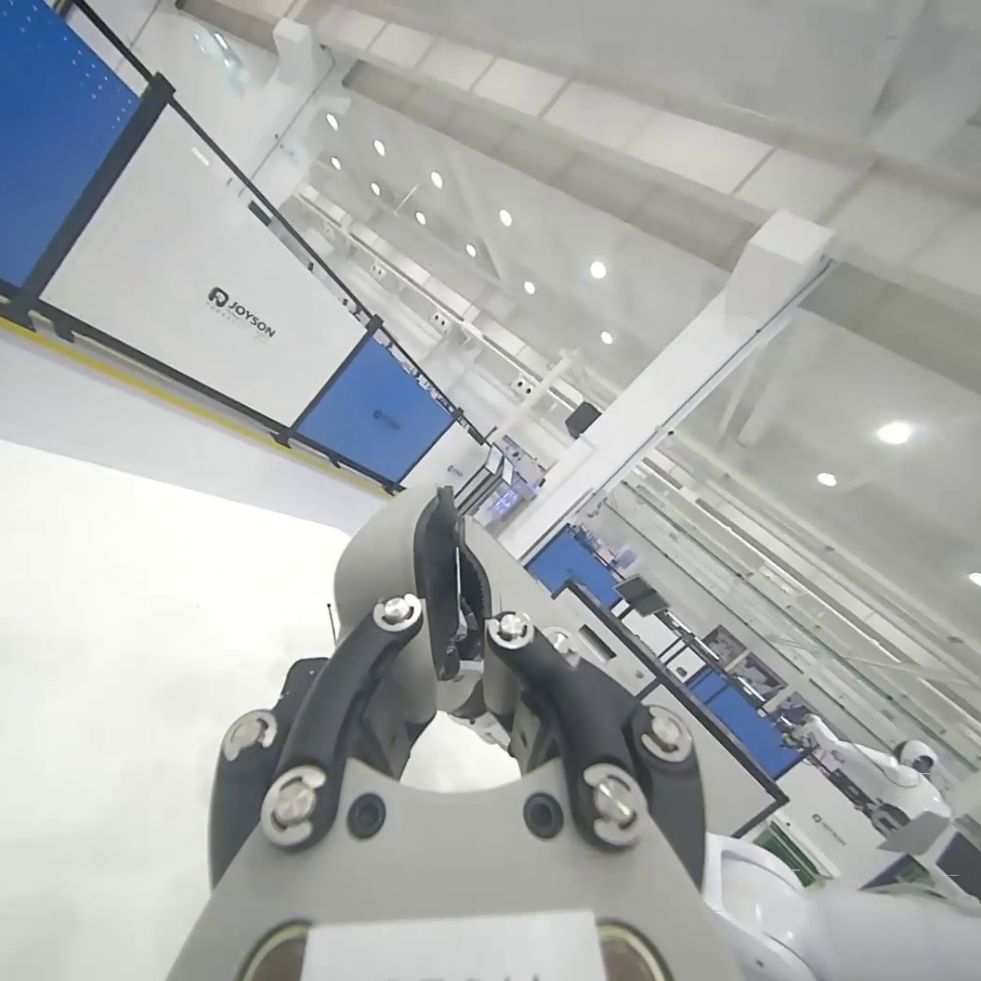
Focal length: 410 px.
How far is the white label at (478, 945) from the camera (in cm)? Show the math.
Real size ~ 3.5 cm
Opposite edges: (307, 945), (598, 945)
Size in the image = 598 - 307 = 291 px
Depth = focal length * real size / size in the image = 410 * 3.5 / 291 = 4.9 cm
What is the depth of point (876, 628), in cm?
436.7
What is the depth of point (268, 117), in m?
4.692
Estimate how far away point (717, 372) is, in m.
3.649
